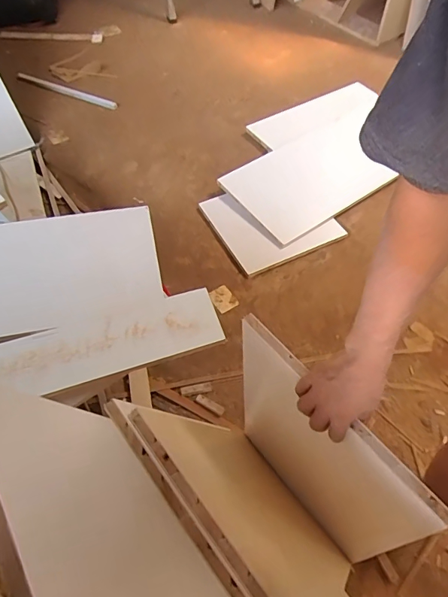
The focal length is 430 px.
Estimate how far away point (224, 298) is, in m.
1.25
